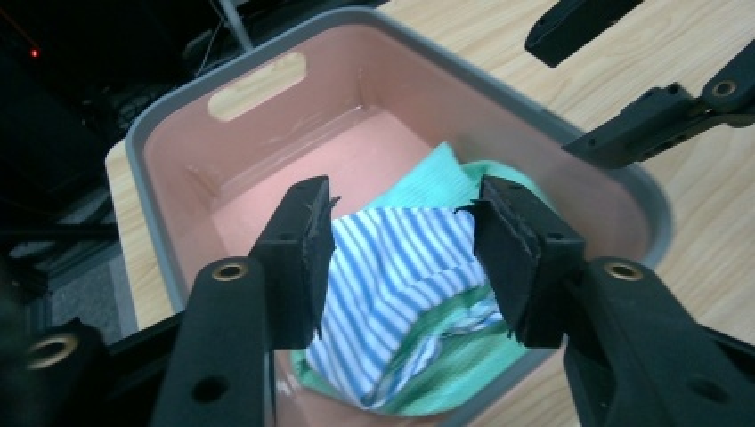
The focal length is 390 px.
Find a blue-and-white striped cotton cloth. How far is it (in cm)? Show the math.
Position in the image: (405, 264)
Opposite edges: (367, 211), (414, 375)
Apparent size = sqrt((414 - 367)^2 + (375 - 211)^2) = 171 px
True size: about 9.7 cm
Depth = focal length * true size / apparent size = 390 * 9.7 / 171 = 22.1 cm
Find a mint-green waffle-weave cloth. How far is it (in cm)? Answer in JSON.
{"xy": [478, 354], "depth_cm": 20.5}
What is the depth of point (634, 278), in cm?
6.9
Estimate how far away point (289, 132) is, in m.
0.328
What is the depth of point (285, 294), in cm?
7.9
